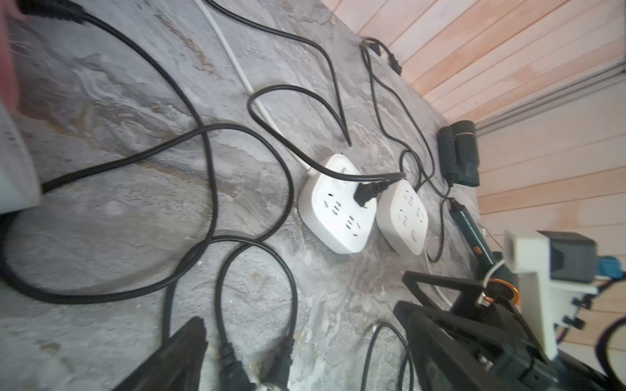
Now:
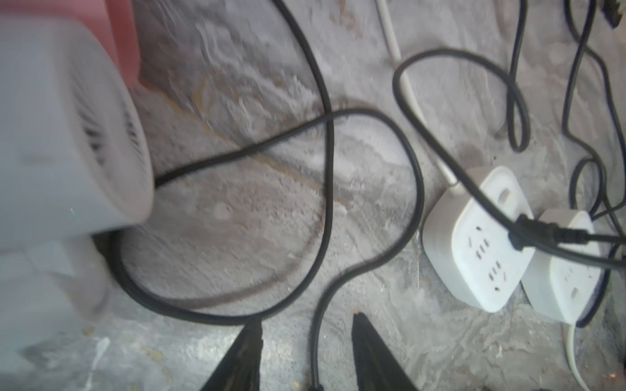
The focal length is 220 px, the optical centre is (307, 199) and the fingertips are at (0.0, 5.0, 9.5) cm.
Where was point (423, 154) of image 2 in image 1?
[287, 154]
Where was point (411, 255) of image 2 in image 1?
[293, 226]
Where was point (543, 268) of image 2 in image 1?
[386, 218]
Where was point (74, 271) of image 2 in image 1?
out of view
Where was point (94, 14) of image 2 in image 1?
out of view
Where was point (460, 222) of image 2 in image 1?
[315, 192]
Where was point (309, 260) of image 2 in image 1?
[203, 239]
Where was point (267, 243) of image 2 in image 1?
[162, 230]
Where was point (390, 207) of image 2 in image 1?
[269, 192]
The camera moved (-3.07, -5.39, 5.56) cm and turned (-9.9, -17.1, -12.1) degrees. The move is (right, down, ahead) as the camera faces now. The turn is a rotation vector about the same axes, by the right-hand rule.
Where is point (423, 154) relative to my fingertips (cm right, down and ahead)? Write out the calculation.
In image 1: (287, 154)
Lens distortion: small
Without the rotation = (287, 154) rotated by (9.9, 17.1, 12.1) degrees = (369, 115)
Shift in x = 369 - 423 = -54 px
Pixels from centre = 369 - 307 = 62 px
Depth = (focal length · move right - pixels from centre · move ahead) / shift = (220 · (-3.07) - 62 · 5.56) / (-54) = (-675.4 - 344.72) / (-54) = -1020.12 / (-54) = 18.9 cm
Right of the camera ≈ 10.0 cm
Down from the camera ≈ -3.7 cm
From the fingertips = (right, down, depth) - fingertips = (10.0, -3.7, 18.9) - (0.0, 5.0, 9.5) = (10.0, -8.7, 9.4) cm
Between the fingers? no
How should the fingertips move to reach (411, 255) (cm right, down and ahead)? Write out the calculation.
In image 1: (293, 226)
Lens distortion: small
Without the rotation = (293, 226) rotated by (9.9, 17.1, 12.1) degrees = (358, 192)
Shift in y = 192 - 255 = -63 px
Pixels from centre = 192 - 199 = -7 px
Depth = (focal length · move down - pixels from centre · move ahead) / shift = (220 · (-5.39) - (-7) · 5.56) / (-63) = (-1185.8 - (-38.92)) / (-63) = -1146.88 / (-63) = 18.2 cm
Right of the camera ≈ 8.7 cm
Down from the camera ≈ 4.3 cm
From the fingertips = (right, down, depth) - fingertips = (8.7, 4.3, 18.2) - (0.0, 5.0, 9.5) = (8.7, -0.7, 8.7) cm
Between the fingers? no
